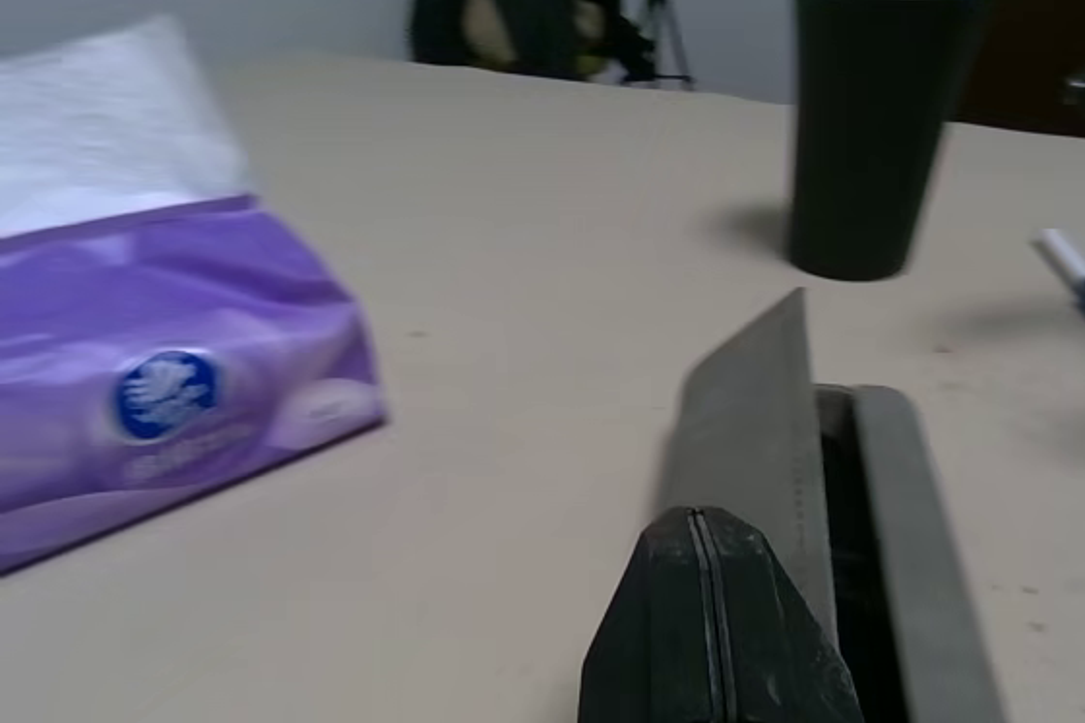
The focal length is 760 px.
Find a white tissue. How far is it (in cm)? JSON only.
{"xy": [113, 126], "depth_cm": 22.0}
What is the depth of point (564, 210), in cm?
44.8
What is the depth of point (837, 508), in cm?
19.4
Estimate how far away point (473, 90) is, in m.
0.761
